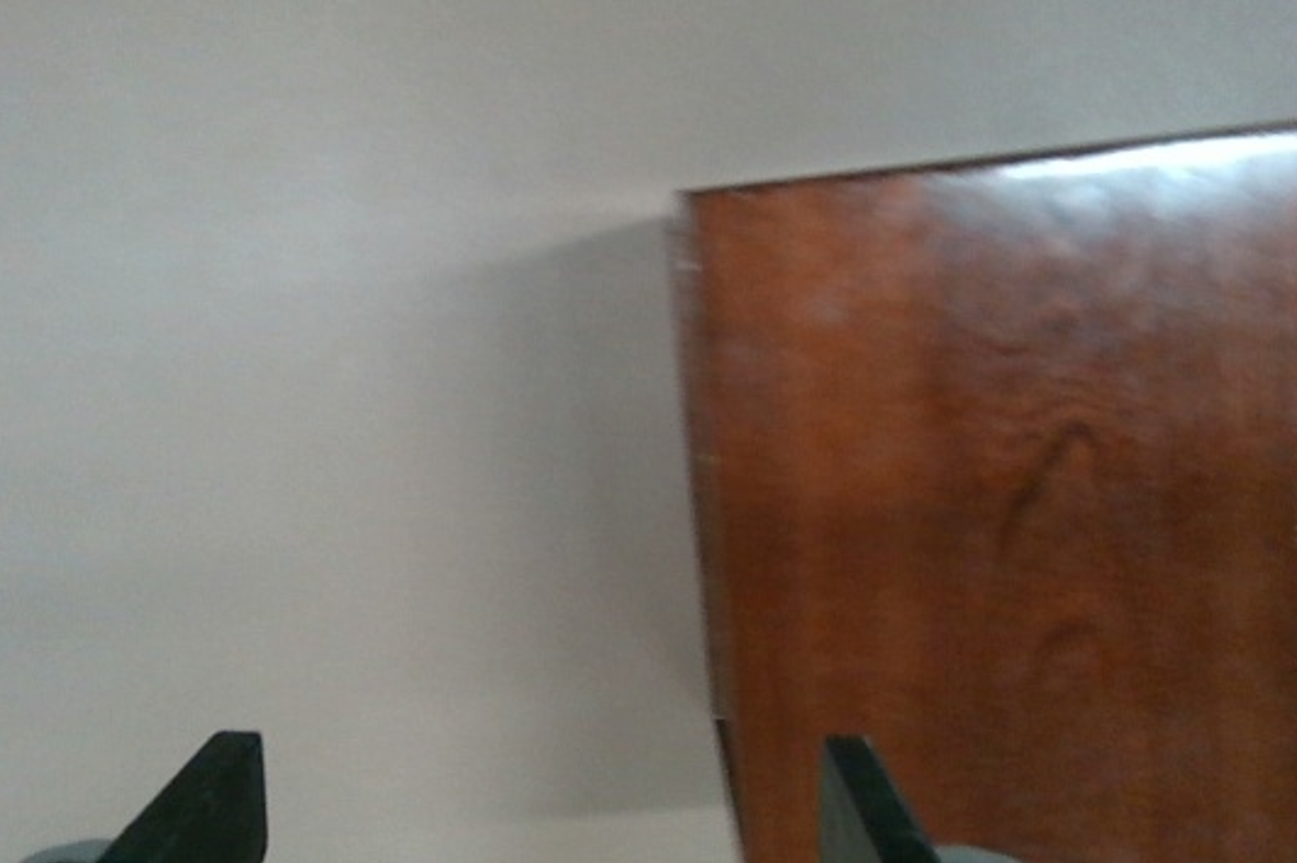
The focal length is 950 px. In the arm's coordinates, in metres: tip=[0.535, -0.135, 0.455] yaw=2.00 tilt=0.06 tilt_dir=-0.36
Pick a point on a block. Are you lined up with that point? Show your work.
Block: pixel (1000, 393)
Spot straight below the gripper: (616, 430)
Error right in the image ≈ 0.169 m
Error up in the image ≈ 0.042 m
Image right, in the arm's axes = (cos(yaw), sin(yaw)) = (cos(2.00), sin(2.00)) = (-0.416, 0.909)
Image up, in the arm's axes = (-sin(yaw), cos(yaw)) = (-0.909, -0.416)
Move = error right * image right + error up * image up = 0.169 * (-0.416, 0.909) + 0.042 * (-0.909, -0.416) = (-0.108, 0.136) m
New position = tip + move = (0.535, -0.135) + (-0.108, 0.136) = (0.427, 0.001) m
Distance to move = sqrt((-0.108)^2 + 0.136^2) = 0.174 m
Lined up (within 0.02 m)? 0.174 >= 0.02, so no
